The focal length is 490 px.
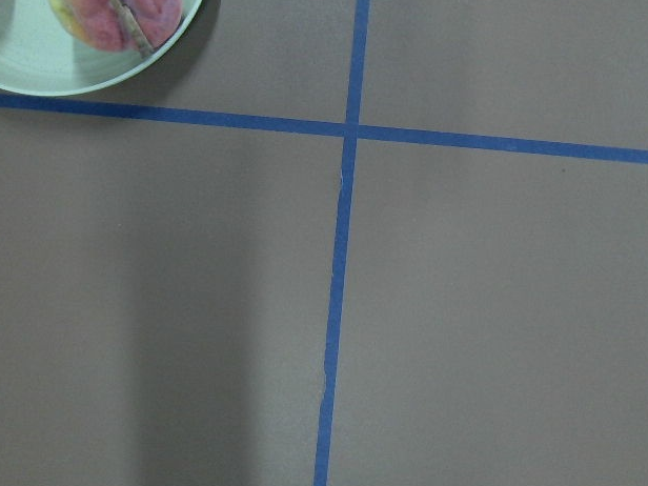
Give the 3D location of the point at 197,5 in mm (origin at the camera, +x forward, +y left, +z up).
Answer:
(339, 89, 166)

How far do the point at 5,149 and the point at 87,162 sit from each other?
6.2 centimetres

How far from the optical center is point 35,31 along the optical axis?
0.35 m

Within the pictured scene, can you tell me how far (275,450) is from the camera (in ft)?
1.25

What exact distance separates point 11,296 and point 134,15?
0.23m

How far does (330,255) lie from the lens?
14.80 inches

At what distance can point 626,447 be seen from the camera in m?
0.39

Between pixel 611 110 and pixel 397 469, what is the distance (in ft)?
1.08

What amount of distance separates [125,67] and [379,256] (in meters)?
0.23

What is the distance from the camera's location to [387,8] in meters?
0.37

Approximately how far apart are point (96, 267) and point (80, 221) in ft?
0.12

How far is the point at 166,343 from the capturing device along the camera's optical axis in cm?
37.5

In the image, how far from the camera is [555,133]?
376 millimetres

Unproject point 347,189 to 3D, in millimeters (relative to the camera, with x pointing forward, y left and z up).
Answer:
(374, -18, 41)

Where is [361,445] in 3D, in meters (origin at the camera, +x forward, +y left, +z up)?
(0.384, -0.029, -0.160)

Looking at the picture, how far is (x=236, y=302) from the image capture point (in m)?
0.38

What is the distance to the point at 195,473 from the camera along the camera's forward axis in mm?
381

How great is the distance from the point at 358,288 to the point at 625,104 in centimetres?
25.4
